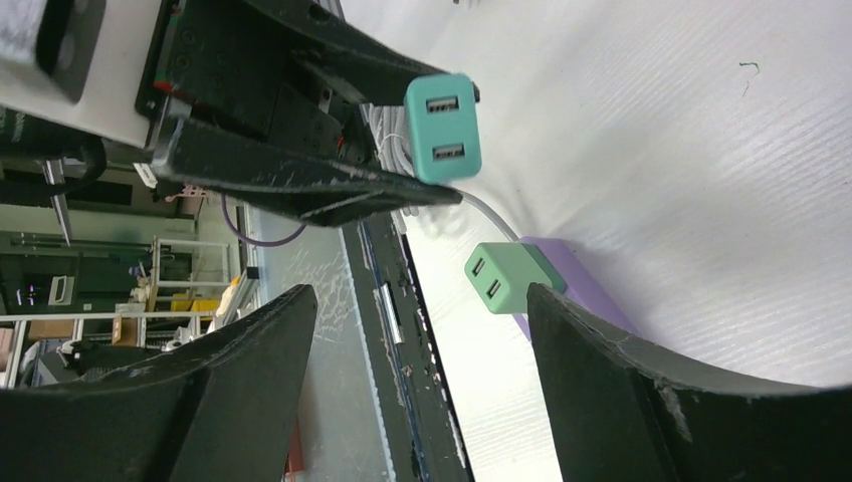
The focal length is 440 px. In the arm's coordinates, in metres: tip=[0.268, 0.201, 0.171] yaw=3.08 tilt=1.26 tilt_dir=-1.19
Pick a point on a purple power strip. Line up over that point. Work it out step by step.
Purple power strip: pixel (584, 291)
Where the gripper would land: (653, 297)
Gap right in the image: about -0.030 m
Gap up in the image: about 0.004 m
Image right, in the arm's axes = (cos(yaw), sin(yaw)) = (cos(3.08), sin(3.08)) = (-0.998, 0.062)
Image up, in the arm's axes = (-sin(yaw), cos(yaw)) = (-0.062, -0.998)
Move = gap right * image right + gap up * image up = -0.030 * (-0.998, 0.062) + 0.004 * (-0.062, -0.998) = (0.030, -0.006) m
Target = tip + move = (0.268, 0.201) + (0.030, -0.006) = (0.298, 0.195) m
Distance to move = sqrt(0.030^2 + (-0.006)^2) = 0.031 m
Lined up before moving (within 0.02 m)? 0.031 >= 0.02, so no
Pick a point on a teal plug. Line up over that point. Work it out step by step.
Teal plug: pixel (439, 94)
Where the gripper would land: (653, 297)
Gap right in the image: about 0.003 m
Gap up in the image: about 0.073 m
Image right, in the arm's axes = (cos(yaw), sin(yaw)) = (cos(3.08), sin(3.08)) = (-0.998, 0.062)
Image up, in the arm's axes = (-sin(yaw), cos(yaw)) = (-0.062, -0.998)
Move = gap right * image right + gap up * image up = 0.003 * (-0.998, 0.062) + 0.073 * (-0.062, -0.998) = (-0.008, -0.073) m
Target = tip + move = (0.268, 0.201) + (-0.008, -0.073) = (0.260, 0.128) m
Distance to move = sqrt((-0.008)^2 + (-0.073)^2) = 0.073 m
Lined up before moving (within 0.02 m)? 0.073 >= 0.02, so no
